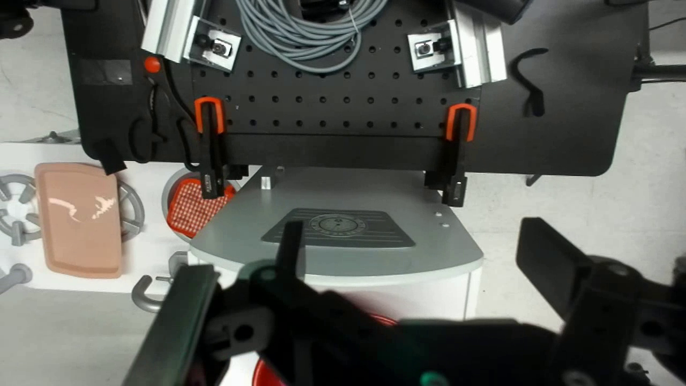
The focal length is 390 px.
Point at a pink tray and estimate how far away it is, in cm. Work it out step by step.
Location: (83, 225)
Opposite edges: (74, 163), (85, 277)
Apparent size = √((85 - 74)² + (277 - 163)²) = 115 px
Actual size ≈ 22.1 cm
Distance = focal length · actual size / apparent size = 390 · 22.1 / 115 = 74.9 cm
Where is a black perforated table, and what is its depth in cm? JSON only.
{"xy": [332, 147], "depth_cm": 43.7}
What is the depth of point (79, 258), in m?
0.742
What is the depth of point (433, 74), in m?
0.405
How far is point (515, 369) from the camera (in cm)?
8.2
